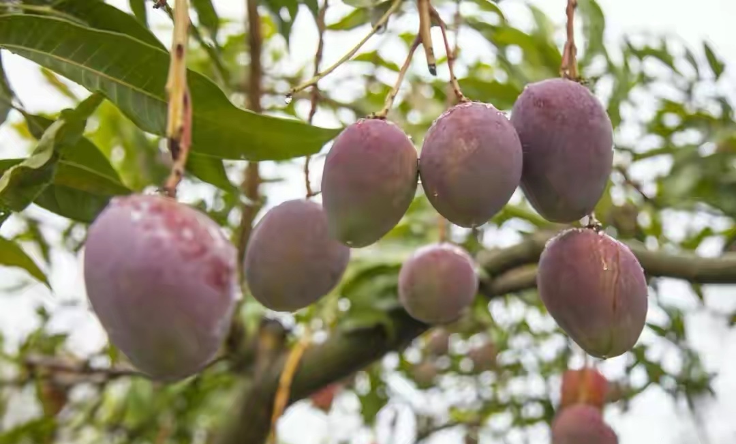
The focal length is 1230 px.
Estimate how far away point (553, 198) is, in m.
0.831
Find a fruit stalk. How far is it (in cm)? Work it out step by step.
Position in the image: (450, 52)
Opposite edges: (436, 9), (460, 101)
Apparent span = sqrt((460 - 436)^2 + (101 - 9)^2) = 95 px
Actual span ≈ 6.6 cm
Distance = focal length * actual span / apparent span = 1230 * 6.6 / 95 = 85.5 cm
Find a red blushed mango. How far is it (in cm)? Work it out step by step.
Position in the image: (160, 283)
Opposite edges: (131, 196), (191, 374)
Apparent span = sqrt((191 - 131)^2 + (374 - 196)^2) = 188 px
Actual span ≈ 10.2 cm
Distance = focal length * actual span / apparent span = 1230 * 10.2 / 188 = 66.7 cm
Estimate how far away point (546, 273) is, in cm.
87.6
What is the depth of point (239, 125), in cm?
86.8
